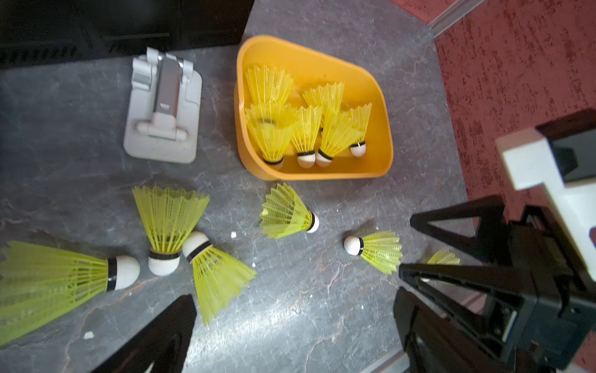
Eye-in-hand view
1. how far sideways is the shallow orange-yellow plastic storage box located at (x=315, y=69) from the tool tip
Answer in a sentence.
The side-to-side move that centers the gripper on the shallow orange-yellow plastic storage box located at (x=315, y=69) is 30 millimeters to the right.
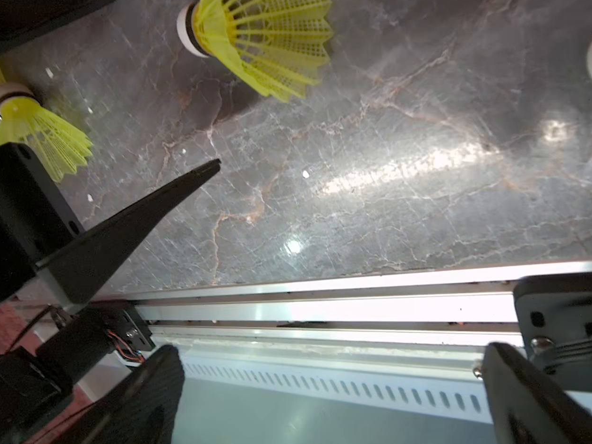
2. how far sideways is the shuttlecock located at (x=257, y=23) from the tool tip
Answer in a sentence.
The side-to-side move that centers the gripper on the shuttlecock located at (x=257, y=23) is 41 millimeters to the left.
